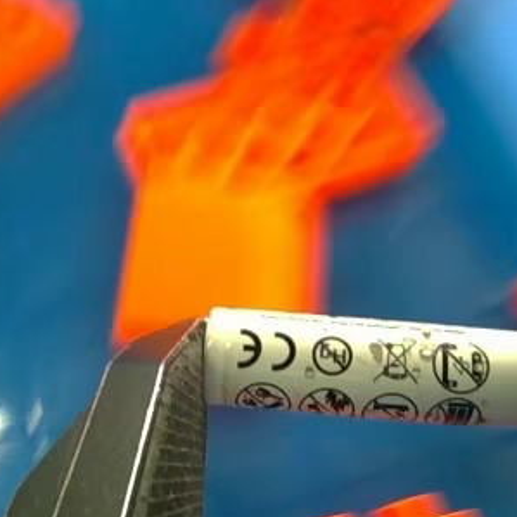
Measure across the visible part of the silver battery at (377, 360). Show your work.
Real span ≈ 1.3 cm
Edge pixels: (373, 417), (381, 321)
Apparent span = sqrt((381 - 373)^2 + (417 - 321)^2) = 96 px
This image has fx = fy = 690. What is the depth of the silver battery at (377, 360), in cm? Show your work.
Distance from the camera = focal length * real span / apparent span = 690 * 1.3 / 96 = 9.3 cm
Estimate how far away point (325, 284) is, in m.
0.154
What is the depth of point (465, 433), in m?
0.129
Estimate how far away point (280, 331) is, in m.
0.098
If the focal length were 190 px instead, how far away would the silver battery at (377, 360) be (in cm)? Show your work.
Distance from the camera = focal length * real span / apparent span = 190 * 1.3 / 96 = 2.6 cm
